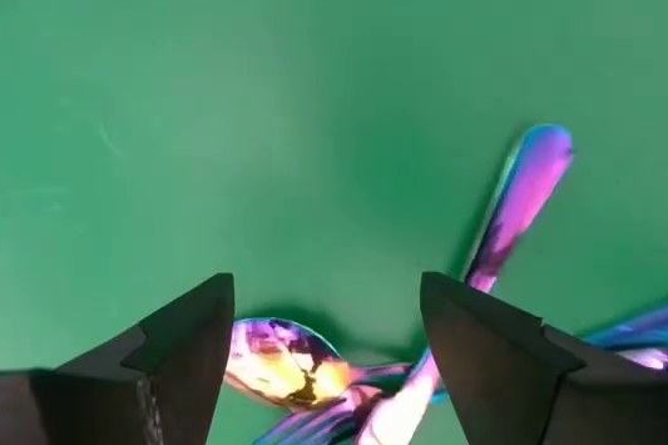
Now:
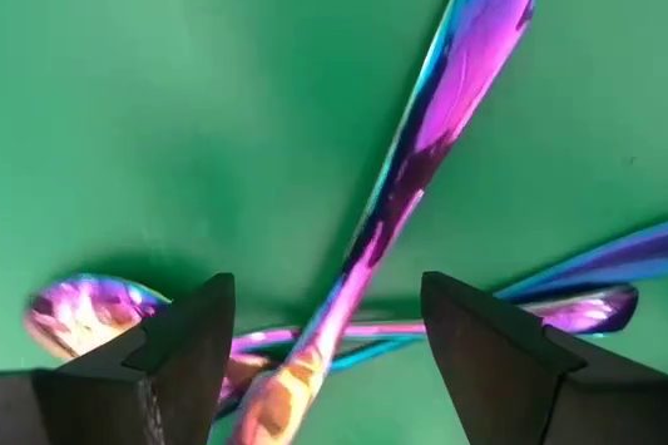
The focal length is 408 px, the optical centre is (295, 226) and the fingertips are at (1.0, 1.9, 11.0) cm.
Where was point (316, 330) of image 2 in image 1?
[421, 368]
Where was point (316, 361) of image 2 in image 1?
[419, 394]
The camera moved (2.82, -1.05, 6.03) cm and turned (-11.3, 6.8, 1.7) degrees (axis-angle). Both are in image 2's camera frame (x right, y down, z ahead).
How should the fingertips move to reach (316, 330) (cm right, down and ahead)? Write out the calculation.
In image 1: (421, 368)
Lens distortion: small
Without the rotation = (421, 368) rotated by (11.3, -6.8, -1.7) degrees = (368, 277)
Shift in y = 277 - 330 = -53 px
Pixels from centre = 277 - 226 = 51 px
Depth = (focal length * move down - pixels from centre * move ahead) / shift = (408 * (-1.05) - 51 * 6.03) / (-53) = (-428.4 - 307.53) / (-53) = -735.93 / (-53) = 13.9 cm
Right of the camera = (x - centre x) * depth / focal length = (316 - 295) * 13.9 / 408 = 0.7 cm
Down from the camera = (y - centre y) * depth / focal length = (330 - 226) * 13.9 / 408 = 3.5 cm
Offset = (right, down, depth) - fingertips = (0.7, 3.5, 13.9) - (1.0, 1.9, 11.0) = (-0.3, 1.6, 2.9) cm
Would the fingertips close on that exact spot? no
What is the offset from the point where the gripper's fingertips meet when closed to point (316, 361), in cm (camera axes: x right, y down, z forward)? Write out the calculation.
In image 1: (419, 394)
Lens distortion: small
Without the rotation = (419, 394) rotated by (11.3, -6.8, -1.7) degrees = (366, 300)
Shift in y = 300 - 361 = -61 px
Pixels from centre = 300 - 226 = 74 px
Depth = (focal length * move down - pixels from centre * move ahead) / shift = (408 * (-1.05) - 74 * 6.03) / (-61) = (-428.4 - 446.22) / (-61) = -874.62 / (-61) = 14.3 cm
Right of the camera = (x - centre x) * depth / focal length = (316 - 295) * 14.3 / 408 = 0.7 cm
Down from the camera = (y - centre y) * depth / focal length = (361 - 226) * 14.3 / 408 = 4.7 cm
Offset = (right, down, depth) - fingertips = (0.7, 4.7, 14.3) - (1.0, 1.9, 11.0) = (-0.3, 2.8, 3.3) cm
Would the fingertips close on that exact spot? no
